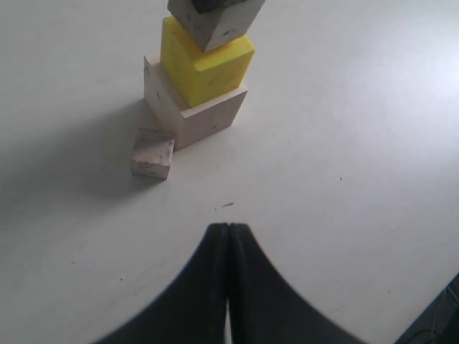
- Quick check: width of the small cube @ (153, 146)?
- 0.038 metres.
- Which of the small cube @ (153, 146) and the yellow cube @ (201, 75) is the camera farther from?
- The small cube.
